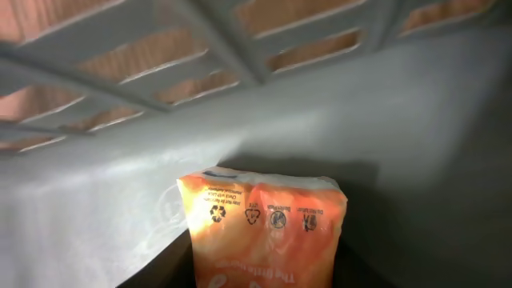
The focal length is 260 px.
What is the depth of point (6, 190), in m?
0.13
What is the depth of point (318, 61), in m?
0.08
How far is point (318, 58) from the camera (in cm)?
8.0
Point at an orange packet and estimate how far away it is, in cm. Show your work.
Position in the image: (264, 232)
Endpoints: (189, 227), (341, 227)
Size in the image = 341 − 189 = 152 px
True size ≈ 3.9 cm
Distance = focal length × true size / size in the image = 260 × 3.9 / 152 = 6.7 cm
